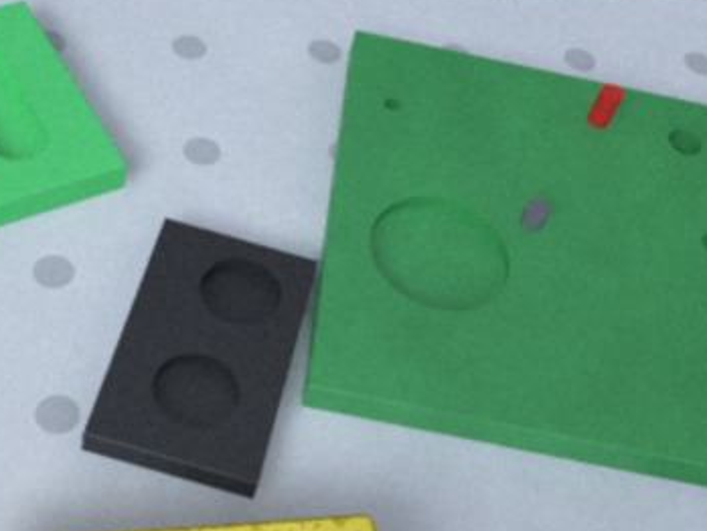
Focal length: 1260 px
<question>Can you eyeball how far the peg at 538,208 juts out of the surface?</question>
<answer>0.006 metres</answer>
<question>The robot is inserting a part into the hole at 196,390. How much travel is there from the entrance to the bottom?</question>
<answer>0.005 metres</answer>
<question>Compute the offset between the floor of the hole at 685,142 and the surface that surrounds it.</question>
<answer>0.008 metres</answer>
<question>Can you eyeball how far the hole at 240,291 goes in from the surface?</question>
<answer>0.006 metres</answer>
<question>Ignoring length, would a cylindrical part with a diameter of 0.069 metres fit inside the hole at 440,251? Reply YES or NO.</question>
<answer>NO</answer>
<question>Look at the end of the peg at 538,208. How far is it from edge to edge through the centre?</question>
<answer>0.008 metres</answer>
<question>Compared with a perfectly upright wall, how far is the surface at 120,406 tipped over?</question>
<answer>90°</answer>
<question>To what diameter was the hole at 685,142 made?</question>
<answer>0.012 metres</answer>
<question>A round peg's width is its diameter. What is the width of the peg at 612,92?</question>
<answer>0.008 metres</answer>
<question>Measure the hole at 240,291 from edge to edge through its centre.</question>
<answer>0.024 metres</answer>
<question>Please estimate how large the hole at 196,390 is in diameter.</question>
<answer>0.024 metres</answer>
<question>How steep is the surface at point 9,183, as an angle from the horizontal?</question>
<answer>0°</answer>
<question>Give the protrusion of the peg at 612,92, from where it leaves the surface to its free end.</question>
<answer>0.014 metres</answer>
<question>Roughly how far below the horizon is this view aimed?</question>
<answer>50°</answer>
